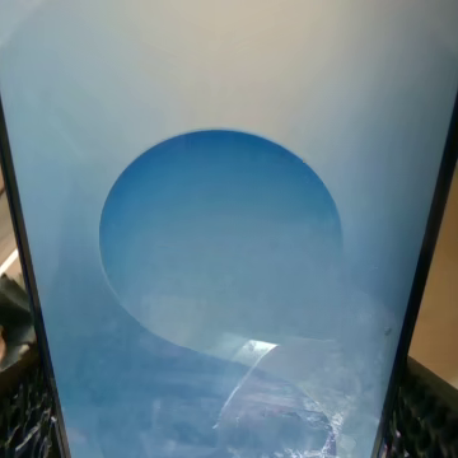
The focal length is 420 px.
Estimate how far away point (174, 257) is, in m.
0.077
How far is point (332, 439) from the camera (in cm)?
9.0
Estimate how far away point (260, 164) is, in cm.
7.0
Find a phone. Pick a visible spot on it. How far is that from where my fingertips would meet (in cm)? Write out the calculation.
Where the fingertips would meet: at (220, 375), depth ≈ 9.5 cm
Phone: at (228, 131), depth ≈ 6.8 cm
Ahead = object depth − fingertip depth = 6.8 − 9.5 = -2.7 cm
Right of the fingertips ≈ 0.2 cm
Down from the fingertips ≈ -5.0 cm
Distance = √(ahead² + right² + down²) = √((-2.7)² + 0.2² + (-5.0)²) = 5.7 cm
